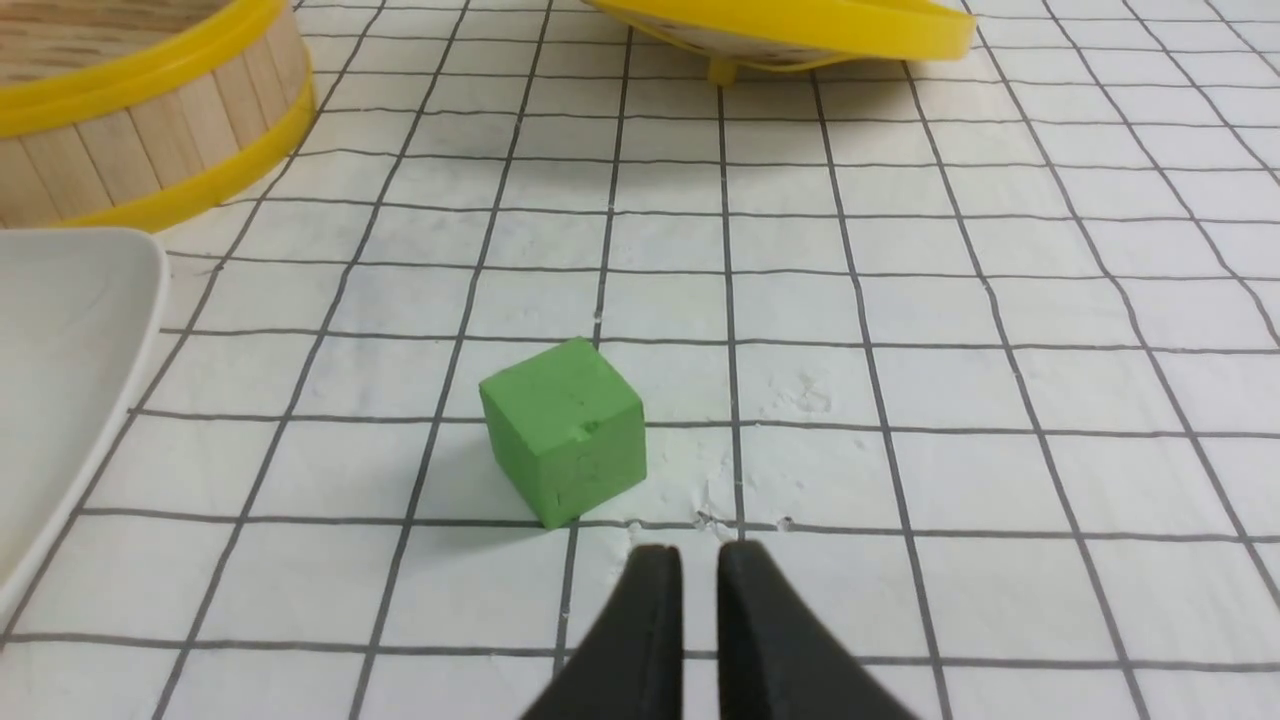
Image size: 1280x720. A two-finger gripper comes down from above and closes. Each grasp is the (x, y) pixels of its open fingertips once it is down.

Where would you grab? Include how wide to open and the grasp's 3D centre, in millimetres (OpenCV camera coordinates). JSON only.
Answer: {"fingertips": [[442, 522], [674, 395]], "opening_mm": 82, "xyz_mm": [-28, 23, 270]}

